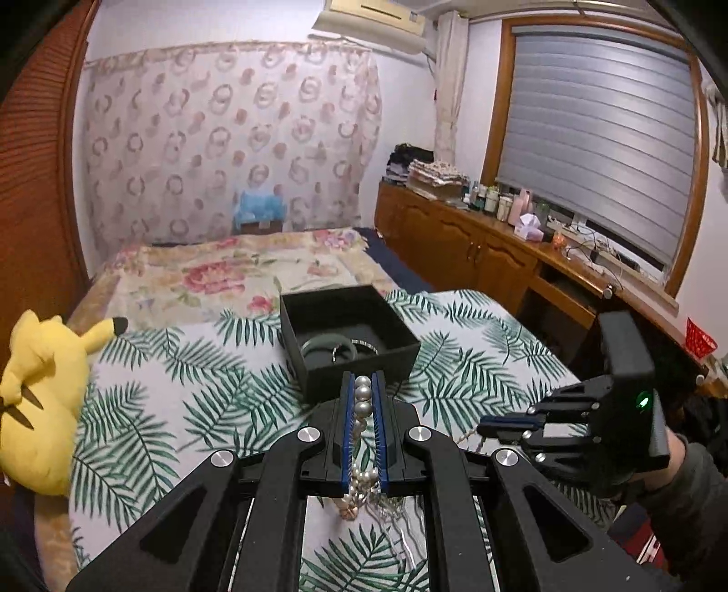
> If I'm looking through this camera, how far away is pixel (438, 418)?
28.5 centimetres
> Find the depth of the open black box @ (404, 359).
29.9 centimetres
> Please estimate how far pixel (144, 453) lies from the open black box @ (404, 359).
29.5 centimetres
> Can you tell if the palm-leaf cloth @ (181, 387) is more than 14 centimetres away from the camera? (Y/N)
Y
> How far does the camera sit from the floral bedspread @ (218, 273)?
103.5 centimetres
> distance camera the wooden cabinet @ (468, 246)
150.6 centimetres
> Which one is less deep in the scene, pixel (361, 450) or pixel (310, 155)?
pixel (361, 450)
